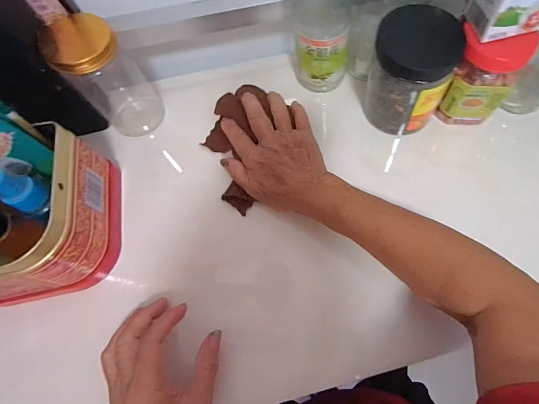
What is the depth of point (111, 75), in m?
0.344
